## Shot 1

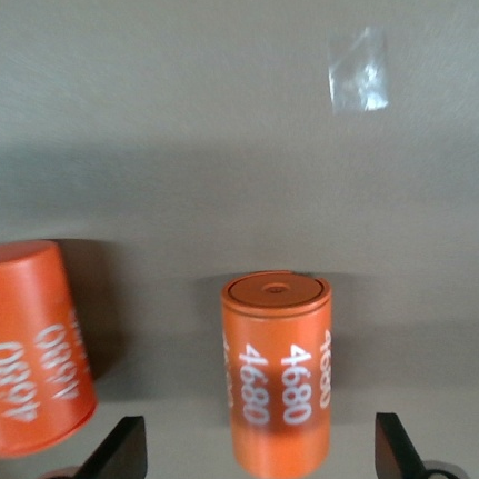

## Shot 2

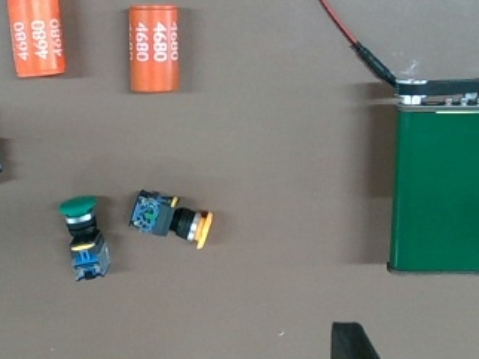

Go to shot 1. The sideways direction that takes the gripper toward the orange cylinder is left.
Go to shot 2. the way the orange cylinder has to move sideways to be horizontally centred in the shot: right.
